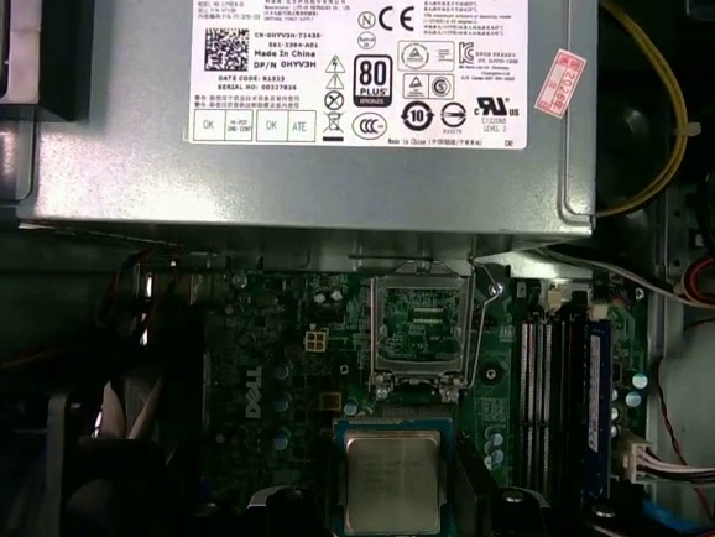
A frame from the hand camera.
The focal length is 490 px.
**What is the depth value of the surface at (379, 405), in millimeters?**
Approx. 251 mm.

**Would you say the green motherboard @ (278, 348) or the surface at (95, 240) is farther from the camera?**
The green motherboard @ (278, 348).

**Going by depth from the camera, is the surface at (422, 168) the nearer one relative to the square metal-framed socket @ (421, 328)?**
Yes.

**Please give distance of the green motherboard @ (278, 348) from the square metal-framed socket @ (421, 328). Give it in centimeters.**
Approx. 7 cm.

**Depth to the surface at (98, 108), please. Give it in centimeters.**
Approx. 11 cm.

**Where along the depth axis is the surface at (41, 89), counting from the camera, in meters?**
Approx. 0.10 m.

